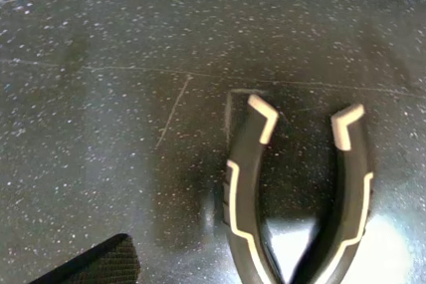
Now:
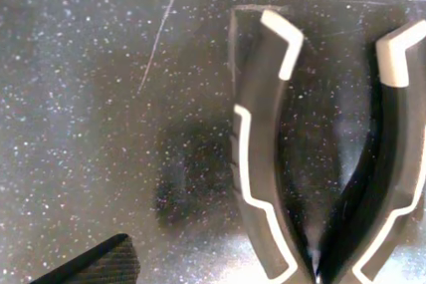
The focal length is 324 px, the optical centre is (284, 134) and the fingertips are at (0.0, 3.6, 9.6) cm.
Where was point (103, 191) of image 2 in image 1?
[120, 224]
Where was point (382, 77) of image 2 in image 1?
[335, 142]
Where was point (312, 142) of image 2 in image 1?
[285, 189]
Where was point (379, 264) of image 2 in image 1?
out of view
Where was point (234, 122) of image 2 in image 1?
[226, 172]
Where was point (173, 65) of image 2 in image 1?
[183, 129]
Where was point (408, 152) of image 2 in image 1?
[352, 197]
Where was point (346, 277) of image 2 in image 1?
out of view
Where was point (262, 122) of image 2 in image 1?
[247, 173]
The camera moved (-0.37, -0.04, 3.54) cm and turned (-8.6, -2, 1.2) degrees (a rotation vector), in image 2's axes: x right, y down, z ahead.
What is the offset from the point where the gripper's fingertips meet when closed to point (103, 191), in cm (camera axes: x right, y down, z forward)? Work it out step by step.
Same point in image 1: (120, 224)
Lens distortion: small
With the camera's turn undone = (120, 224) rotated by (8.6, 2, -1.2) degrees = (140, 175)
Disparity in x = 140 - 103 = 37 px
Pixels from centre = 140 - 284 = -144 px
Depth = (focal length · move right - pixels from centre · move ahead) / disparity = (324 · (-0.37) - (-144) · 3.54) / 37 = (-119.88 - (-509.76)) / 37 = 389.88 / 37 = 10.5 cm
Right of the camera = (x - centre x) · depth / focal length = (103 - 284) · 10.5 / 324 = -5.9 cm
Down from the camera = (y - centre y) · depth / focal length = (191 - 134) · 10.5 / 324 = 1.8 cm
Offset = (right, down, depth) - fingertips = (-5.9, 1.8, 10.5) - (0.0, 3.6, 9.6) = (-5.9, -1.8, 0.9) cm
Would the fingertips close on that exact spot? no
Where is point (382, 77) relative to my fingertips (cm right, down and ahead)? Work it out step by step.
Same point in image 1: (335, 142)
Lens distortion: small
With the camera's turn undone = (335, 142) rotated by (8.6, 2, -1.2) degrees = (347, 92)
Disparity in x = 347 - 382 = -35 px
Pixels from centre = 347 - 284 = 63 px
Depth = (focal length · move right - pixels from centre · move ahead) / disparity = (324 · (-0.37) - 63 · 3.54) / (-35) = (-119.88 - 223.02) / (-35) = -342.9 / (-35) = 9.8 cm
Right of the camera = (x - centre x) · depth / focal length = (382 - 284) · 9.8 / 324 = 3.0 cm
Down from the camera = (y - centre y) · depth / focal length = (77 - 134) · 9.8 / 324 = -1.7 cm
Offset = (right, down, depth) - fingertips = (3.0, -1.7, 9.8) - (0.0, 3.6, 9.6) = (3.0, -5.3, 0.2) cm
Would the fingertips close on that exact spot? no
